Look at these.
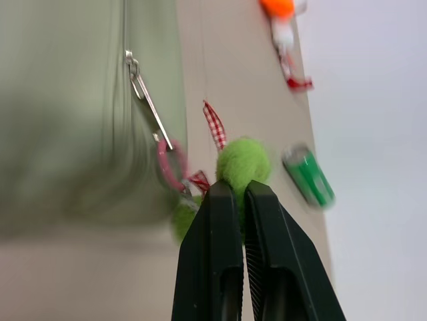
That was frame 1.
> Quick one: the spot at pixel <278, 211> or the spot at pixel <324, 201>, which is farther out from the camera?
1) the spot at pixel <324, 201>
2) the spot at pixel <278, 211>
1
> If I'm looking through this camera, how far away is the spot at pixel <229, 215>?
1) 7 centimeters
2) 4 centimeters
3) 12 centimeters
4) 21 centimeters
1
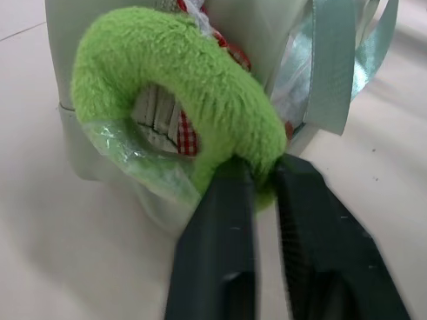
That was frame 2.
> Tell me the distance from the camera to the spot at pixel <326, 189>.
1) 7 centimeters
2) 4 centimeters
1
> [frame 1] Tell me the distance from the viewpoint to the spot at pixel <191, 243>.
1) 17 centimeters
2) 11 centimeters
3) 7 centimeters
3
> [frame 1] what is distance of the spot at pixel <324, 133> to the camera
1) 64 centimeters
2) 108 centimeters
1
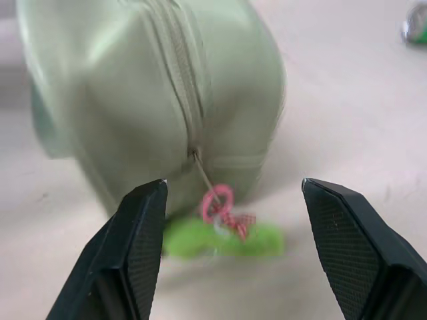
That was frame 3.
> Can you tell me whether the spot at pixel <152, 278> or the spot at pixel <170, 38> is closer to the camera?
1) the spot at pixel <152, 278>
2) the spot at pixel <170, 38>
1
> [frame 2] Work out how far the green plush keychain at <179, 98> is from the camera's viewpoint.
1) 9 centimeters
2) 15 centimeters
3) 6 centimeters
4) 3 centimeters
1
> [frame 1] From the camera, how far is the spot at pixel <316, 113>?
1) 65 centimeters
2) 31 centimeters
1
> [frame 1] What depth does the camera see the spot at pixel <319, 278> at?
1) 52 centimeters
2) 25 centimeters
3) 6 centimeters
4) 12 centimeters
3
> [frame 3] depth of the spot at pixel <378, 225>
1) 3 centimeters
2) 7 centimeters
2
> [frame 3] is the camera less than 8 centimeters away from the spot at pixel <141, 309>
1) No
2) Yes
2
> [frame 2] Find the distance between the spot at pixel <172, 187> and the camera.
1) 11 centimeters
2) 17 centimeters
1
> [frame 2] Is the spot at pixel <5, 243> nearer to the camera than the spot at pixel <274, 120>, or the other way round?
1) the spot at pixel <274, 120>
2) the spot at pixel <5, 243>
1
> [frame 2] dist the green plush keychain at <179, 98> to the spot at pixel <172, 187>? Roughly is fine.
3 centimeters.
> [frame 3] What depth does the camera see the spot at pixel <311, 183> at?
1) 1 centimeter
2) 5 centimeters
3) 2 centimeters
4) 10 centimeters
4
